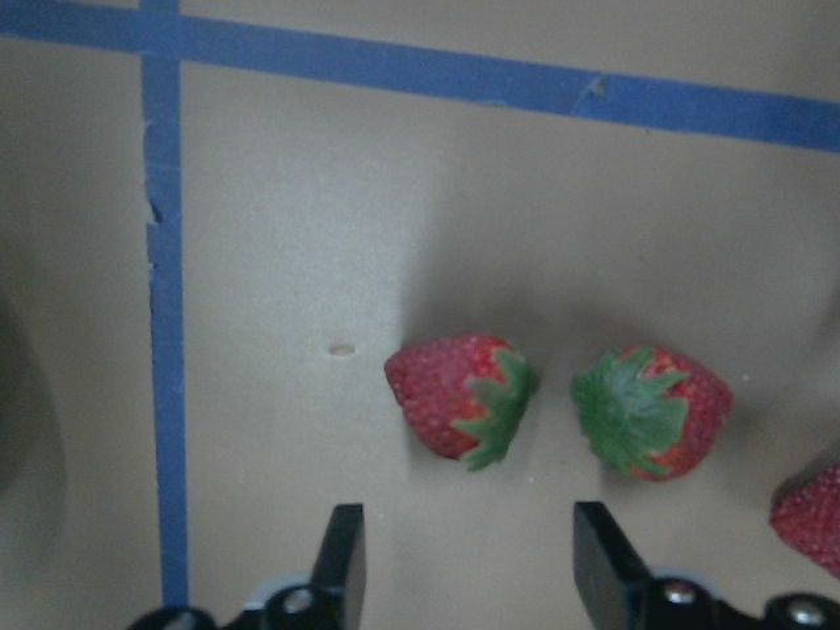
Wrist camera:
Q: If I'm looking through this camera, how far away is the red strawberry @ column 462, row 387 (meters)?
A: 0.133 meters
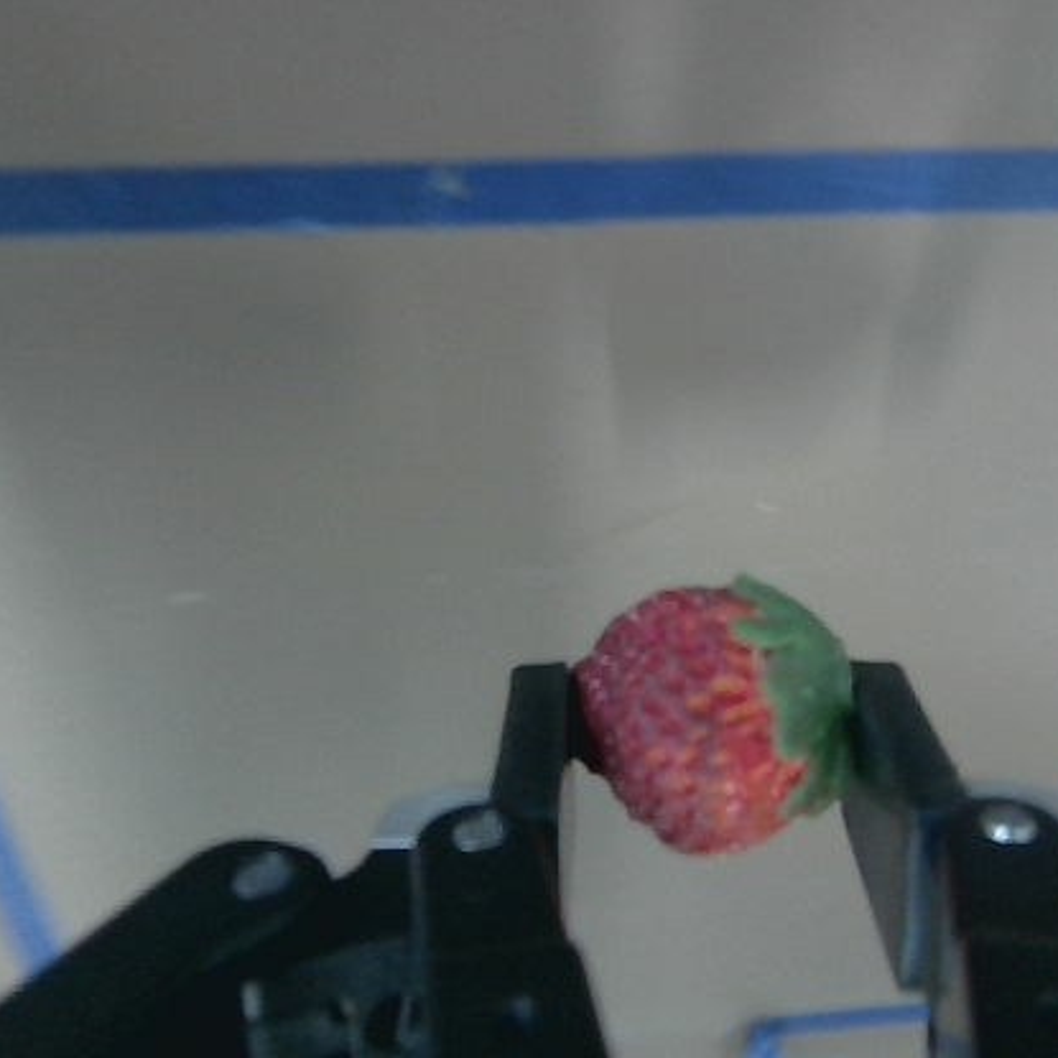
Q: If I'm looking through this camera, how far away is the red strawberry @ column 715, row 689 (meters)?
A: 0.131 meters
